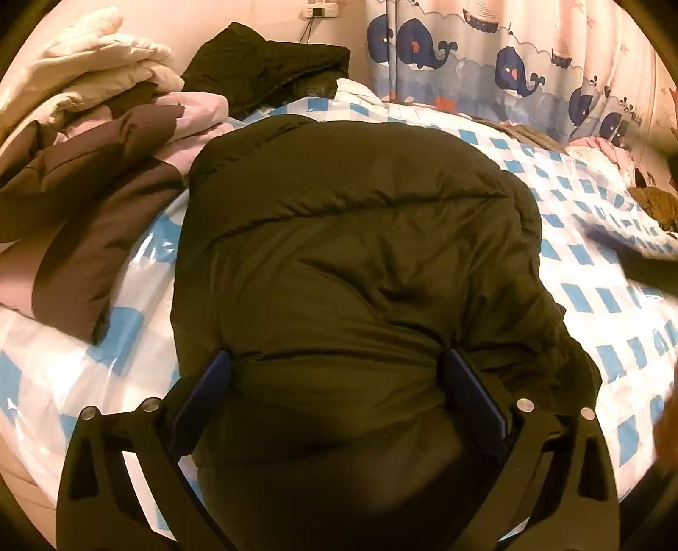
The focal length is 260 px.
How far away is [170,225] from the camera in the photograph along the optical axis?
0.233m

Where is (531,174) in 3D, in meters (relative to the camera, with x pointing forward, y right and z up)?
(0.390, 0.395, 0.211)

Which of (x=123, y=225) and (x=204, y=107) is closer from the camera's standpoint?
(x=123, y=225)

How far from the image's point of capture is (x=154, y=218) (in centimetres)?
23.1

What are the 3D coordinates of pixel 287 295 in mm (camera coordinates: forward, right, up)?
(104, -20, -7)

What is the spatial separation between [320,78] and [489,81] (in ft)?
1.950

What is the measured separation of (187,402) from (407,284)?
0.311 feet

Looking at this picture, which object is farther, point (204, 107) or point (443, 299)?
point (204, 107)

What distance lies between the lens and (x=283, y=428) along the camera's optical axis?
85 mm

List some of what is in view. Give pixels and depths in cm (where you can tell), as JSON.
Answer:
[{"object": "whale-print curtain", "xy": [487, 68]}, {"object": "dark olive puffer jacket", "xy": [352, 254], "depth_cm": 11.0}]

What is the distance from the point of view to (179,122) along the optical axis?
231 mm

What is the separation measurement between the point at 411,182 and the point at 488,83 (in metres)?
0.896

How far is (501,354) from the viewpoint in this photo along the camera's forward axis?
100mm

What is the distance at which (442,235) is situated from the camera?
112 millimetres

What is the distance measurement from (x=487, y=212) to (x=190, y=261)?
0.160 metres

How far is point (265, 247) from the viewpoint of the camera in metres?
0.113

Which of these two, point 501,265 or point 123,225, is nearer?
point 501,265

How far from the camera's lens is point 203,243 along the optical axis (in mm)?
126
